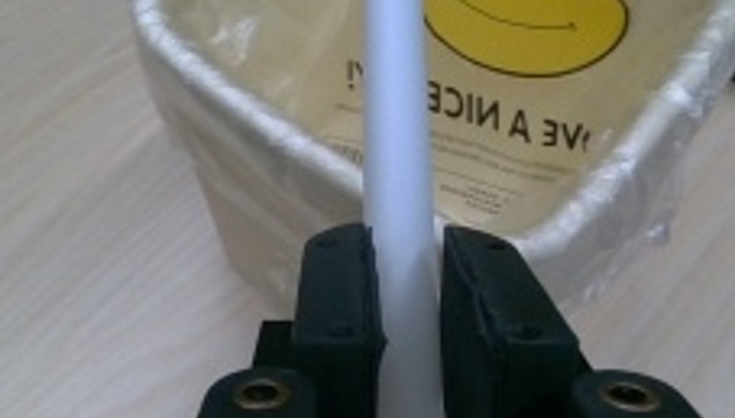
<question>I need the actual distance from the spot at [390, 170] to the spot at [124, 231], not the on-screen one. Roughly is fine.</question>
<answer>25 centimetres.</answer>
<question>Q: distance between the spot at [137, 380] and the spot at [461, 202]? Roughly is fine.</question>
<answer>17 centimetres.</answer>
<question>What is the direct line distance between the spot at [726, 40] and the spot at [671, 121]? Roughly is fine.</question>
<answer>4 centimetres.</answer>
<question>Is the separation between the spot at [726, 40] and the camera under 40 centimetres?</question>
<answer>Yes.</answer>
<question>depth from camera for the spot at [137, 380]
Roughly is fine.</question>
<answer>30 centimetres.</answer>
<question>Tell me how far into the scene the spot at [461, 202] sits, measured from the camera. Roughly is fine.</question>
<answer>35 centimetres.</answer>
